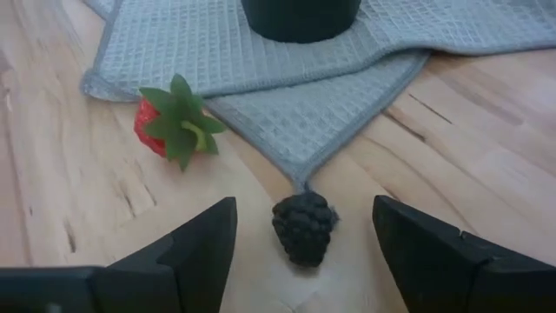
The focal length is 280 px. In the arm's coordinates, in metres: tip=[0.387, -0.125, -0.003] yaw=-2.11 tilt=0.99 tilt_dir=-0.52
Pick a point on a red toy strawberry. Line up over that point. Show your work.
Red toy strawberry: pixel (175, 129)
Spot straight below the gripper: (306, 206)
Offset right in the picture ≈ -0.056 m
Offset up in the picture ≈ 0.033 m
Picture right, in the arm's axes = (cos(yaw), sin(yaw)) = (cos(-2.11), sin(-2.11)) = (-0.513, -0.858)
Picture up, in the arm's axes = (-sin(yaw), cos(yaw)) = (0.858, -0.513)
Move = offset right × picture right + offset up × picture up = -0.056 × (-0.513, -0.858) + 0.033 × (0.858, -0.513) = (0.057, 0.031) m
Goal = tip + move = (0.387, -0.125) + (0.057, 0.031) = (0.444, -0.094) m
Length of the move = √(0.057² + 0.031²) = 0.065 m
Lined up before moving (within 0.02 m)? 0.065 ≥ 0.02, so no
